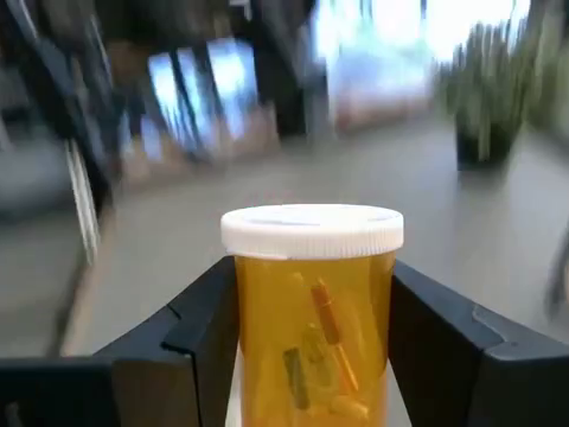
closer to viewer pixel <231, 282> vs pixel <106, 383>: pixel <106, 383>
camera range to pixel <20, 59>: 553 millimeters
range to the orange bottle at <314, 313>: 83 millimeters
